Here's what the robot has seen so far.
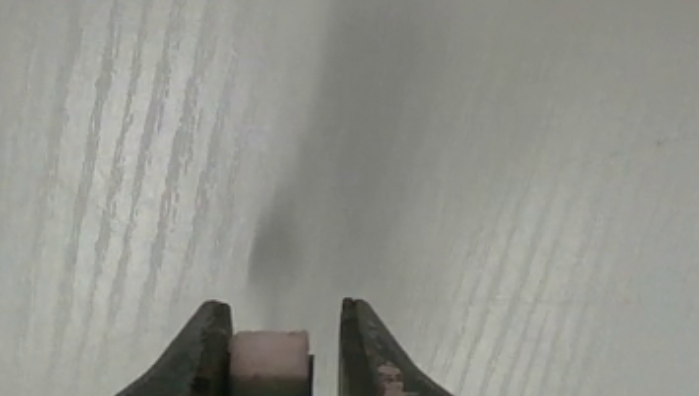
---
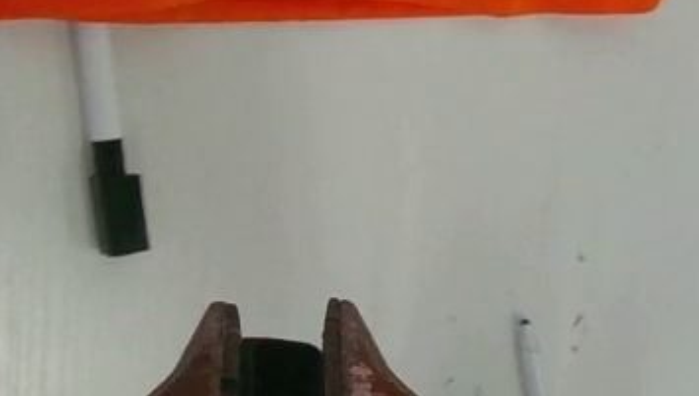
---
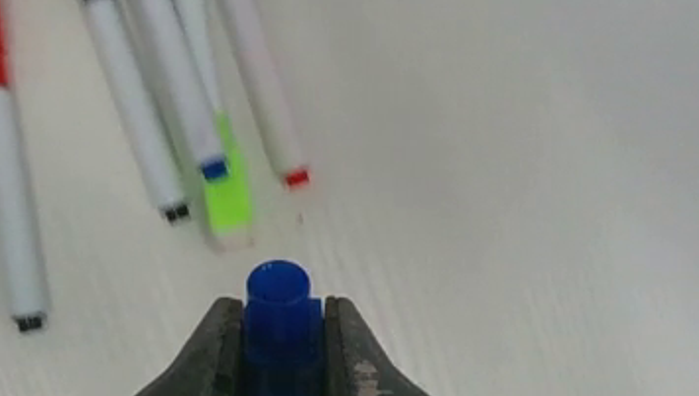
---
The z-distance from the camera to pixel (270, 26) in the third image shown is 27 cm.
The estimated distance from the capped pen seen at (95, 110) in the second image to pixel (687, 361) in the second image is 33 cm.
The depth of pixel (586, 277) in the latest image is 29 cm.
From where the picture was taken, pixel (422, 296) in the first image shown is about 17 cm away.
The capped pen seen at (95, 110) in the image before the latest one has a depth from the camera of 23 cm.
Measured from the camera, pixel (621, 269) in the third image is 29 cm away.
